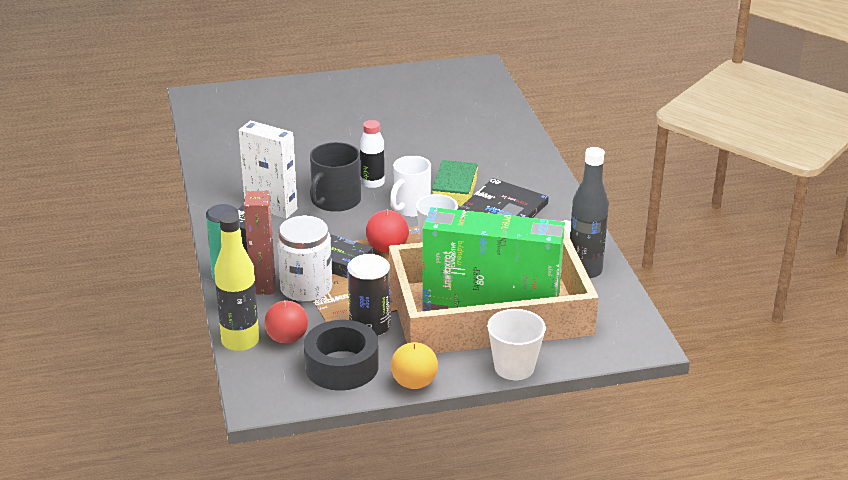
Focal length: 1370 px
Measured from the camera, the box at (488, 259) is 2.15 metres away.
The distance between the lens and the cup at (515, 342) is 2.14 metres.
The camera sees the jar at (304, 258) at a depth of 2.21 metres.
